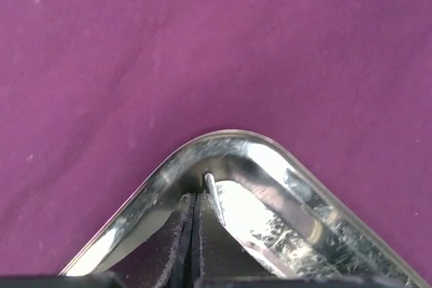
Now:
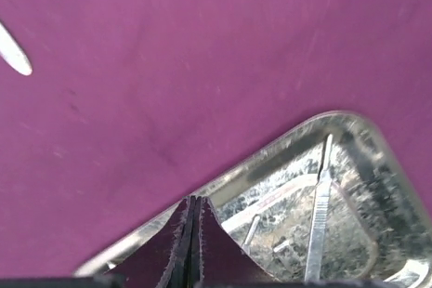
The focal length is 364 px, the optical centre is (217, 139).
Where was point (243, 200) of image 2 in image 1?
out of view
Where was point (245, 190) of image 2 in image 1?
out of view
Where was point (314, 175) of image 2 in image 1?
hidden
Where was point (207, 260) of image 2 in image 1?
on the gripper
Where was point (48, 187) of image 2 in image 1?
out of view
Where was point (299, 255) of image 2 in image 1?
out of view
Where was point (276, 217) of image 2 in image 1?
out of view
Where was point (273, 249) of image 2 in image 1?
out of view
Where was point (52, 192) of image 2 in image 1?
out of view
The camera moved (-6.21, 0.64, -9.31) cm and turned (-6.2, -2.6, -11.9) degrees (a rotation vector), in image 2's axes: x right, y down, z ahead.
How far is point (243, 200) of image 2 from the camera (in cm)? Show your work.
In image 1: out of view, so can't triangulate
Estimated depth ≈ 24.4 cm
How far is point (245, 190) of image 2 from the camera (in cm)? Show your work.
In image 1: out of view, so can't triangulate
Estimated depth ≈ 24.2 cm
